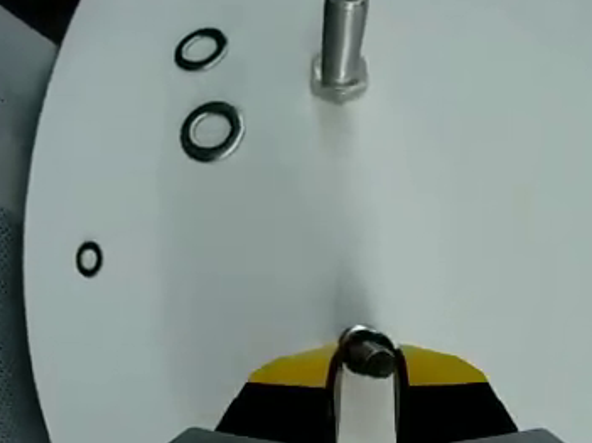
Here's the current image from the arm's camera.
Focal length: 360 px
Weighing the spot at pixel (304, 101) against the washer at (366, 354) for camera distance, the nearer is the washer at (366, 354).
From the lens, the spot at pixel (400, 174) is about 17.5 centimeters away.
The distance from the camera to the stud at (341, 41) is 14.9 centimeters.
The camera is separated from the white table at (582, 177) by 16.7 centimeters.
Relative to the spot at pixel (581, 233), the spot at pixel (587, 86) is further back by 2.5 centimeters.
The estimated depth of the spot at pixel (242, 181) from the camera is 18.0 centimeters.
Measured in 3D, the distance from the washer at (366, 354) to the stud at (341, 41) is 13.6 centimeters.
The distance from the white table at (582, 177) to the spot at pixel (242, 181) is 20.4 centimeters.
